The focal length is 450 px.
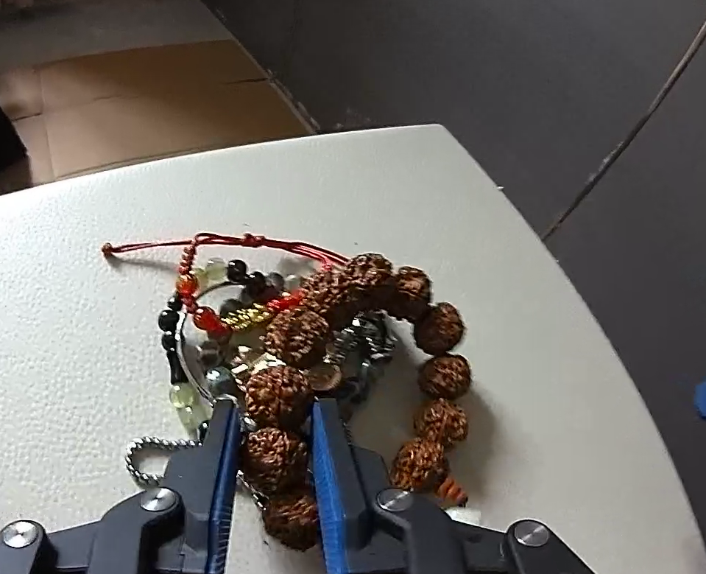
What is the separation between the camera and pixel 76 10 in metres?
1.003

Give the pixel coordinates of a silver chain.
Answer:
(144, 446)

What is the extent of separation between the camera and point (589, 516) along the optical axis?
160 mm

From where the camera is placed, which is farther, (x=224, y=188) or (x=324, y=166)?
(x=324, y=166)

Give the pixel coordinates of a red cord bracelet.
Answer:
[224,245]

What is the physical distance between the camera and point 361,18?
74.5 centimetres

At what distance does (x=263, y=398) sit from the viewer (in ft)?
0.372

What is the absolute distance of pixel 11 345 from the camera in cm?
11.7

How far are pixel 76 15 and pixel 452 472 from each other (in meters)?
1.480

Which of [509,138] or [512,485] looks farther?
[509,138]

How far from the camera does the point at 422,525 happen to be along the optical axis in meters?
0.074

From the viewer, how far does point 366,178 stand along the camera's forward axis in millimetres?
222

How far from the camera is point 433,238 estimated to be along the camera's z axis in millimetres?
215

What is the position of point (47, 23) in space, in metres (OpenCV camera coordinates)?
(-0.841, -0.785, 0.926)

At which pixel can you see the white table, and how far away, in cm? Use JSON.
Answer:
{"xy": [33, 313], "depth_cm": 12.6}

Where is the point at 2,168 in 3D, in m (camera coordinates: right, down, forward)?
(-0.617, -0.223, 0.614)

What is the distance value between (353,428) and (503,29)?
611 mm

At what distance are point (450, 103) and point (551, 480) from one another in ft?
2.053

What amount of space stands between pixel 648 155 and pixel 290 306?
1.702 feet

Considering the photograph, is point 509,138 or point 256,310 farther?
point 509,138
